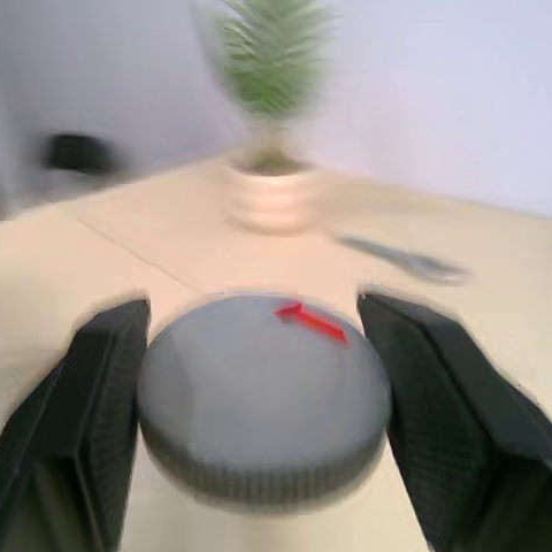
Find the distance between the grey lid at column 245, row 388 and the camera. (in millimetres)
78
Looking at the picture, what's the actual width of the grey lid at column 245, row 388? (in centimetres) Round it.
4
